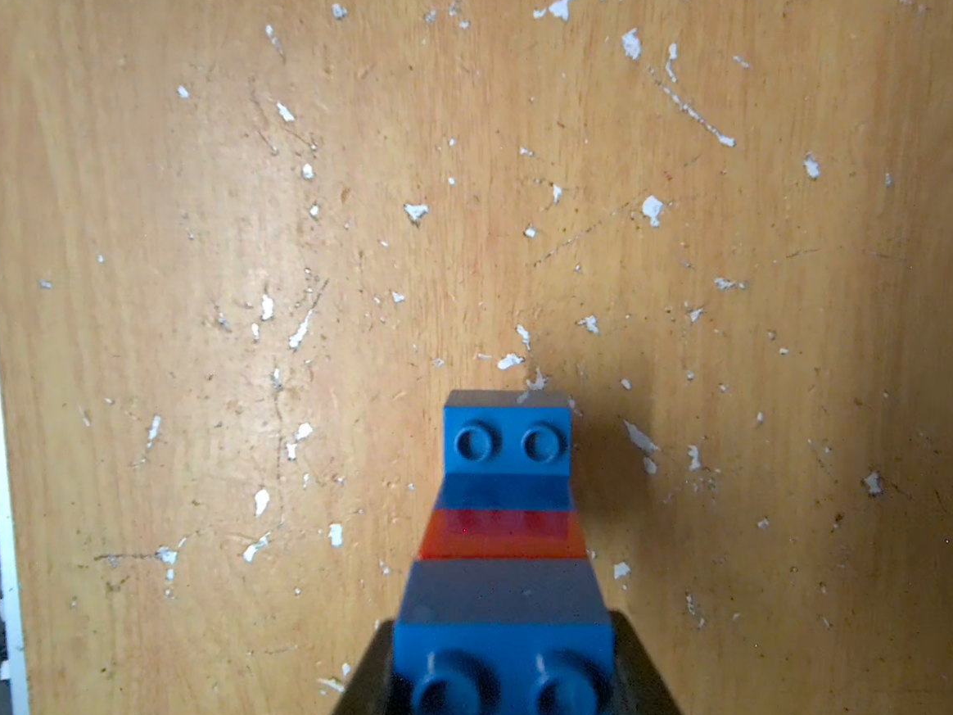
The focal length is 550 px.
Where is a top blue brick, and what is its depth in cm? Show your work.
Location: (504, 432)
Opposite edges: (443, 431), (570, 433)
Size in the image = √((570 − 443)² + (433 − 431)²) = 127 px
True size ≈ 3.0 cm
Depth = focal length × true size / size in the image = 550 × 3.0 / 127 = 13.0 cm
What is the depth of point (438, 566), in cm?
9.1
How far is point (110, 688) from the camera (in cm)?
21.3
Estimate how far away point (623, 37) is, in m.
0.176
